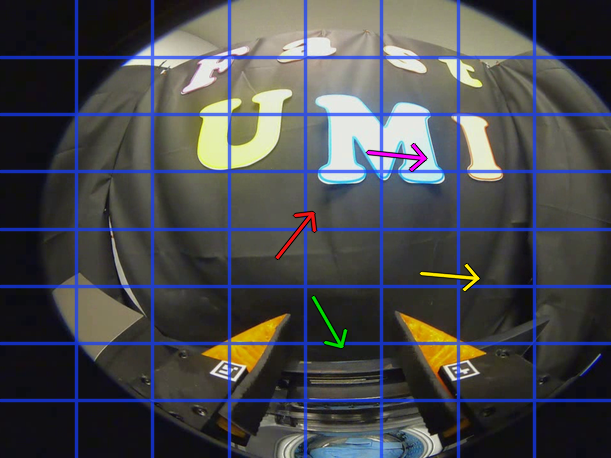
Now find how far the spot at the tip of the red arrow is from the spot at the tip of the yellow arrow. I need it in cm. Around 62.1 centimetres
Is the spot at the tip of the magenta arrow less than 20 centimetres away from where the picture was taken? No
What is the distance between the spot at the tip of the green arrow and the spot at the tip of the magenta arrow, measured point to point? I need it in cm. Around 69.5 centimetres
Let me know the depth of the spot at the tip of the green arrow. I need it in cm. Around 54.3 centimetres
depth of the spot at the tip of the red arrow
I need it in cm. Around 49.5 centimetres
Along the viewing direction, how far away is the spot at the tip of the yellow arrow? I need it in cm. Around 50.8 centimetres
